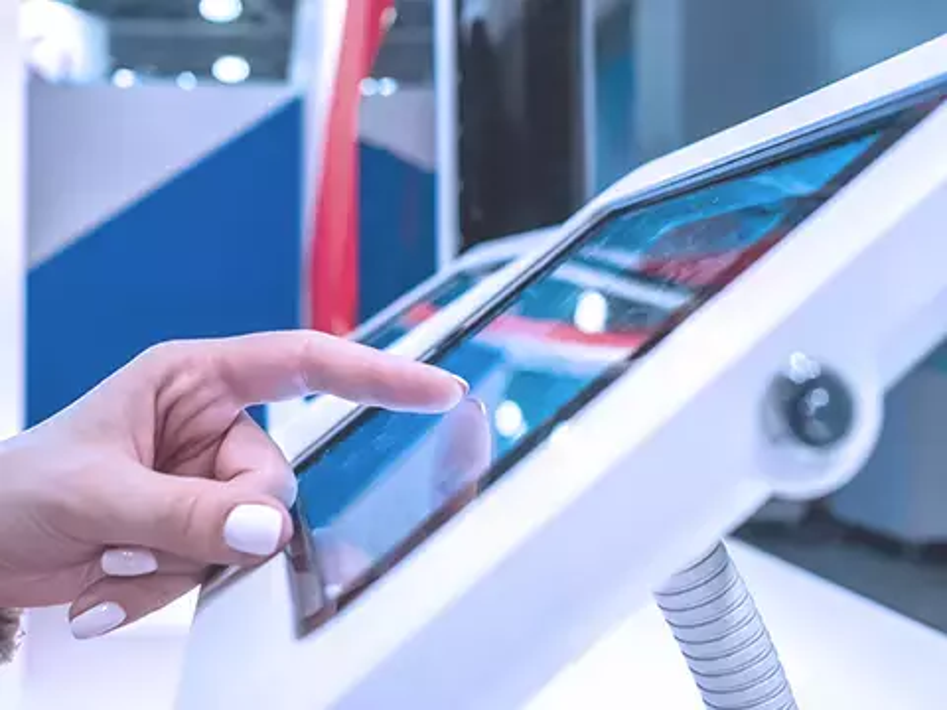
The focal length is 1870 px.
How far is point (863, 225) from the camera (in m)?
0.544
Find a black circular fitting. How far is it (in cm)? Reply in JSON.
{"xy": [813, 405], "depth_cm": 53.4}
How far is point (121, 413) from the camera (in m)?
0.666
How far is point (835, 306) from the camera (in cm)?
53.6
